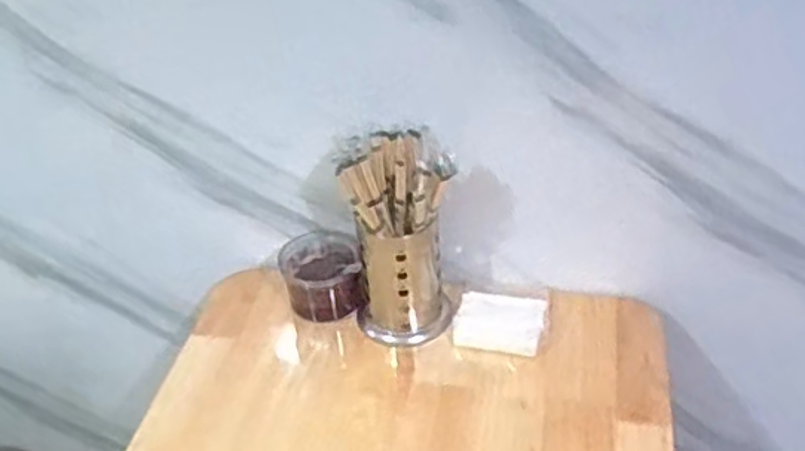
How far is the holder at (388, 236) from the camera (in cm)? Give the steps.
Opposite edges: (395, 130), (395, 345)
Actual size ≈ 27.1 cm
Size in the image = 345 - 130 = 215 px
Focal length ≈ 840 px
Distance from the camera = focal length × actual size / size in the image = 840 × 27.1 / 215 = 105.9 cm
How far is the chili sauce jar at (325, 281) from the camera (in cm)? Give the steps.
Opposite edges: (320, 229), (320, 322)
Actual size ≈ 12.6 cm
Size in the image = 322 - 229 = 93 px
Distance from the camera = focal length × actual size / size in the image = 840 × 12.6 / 93 = 113.8 cm
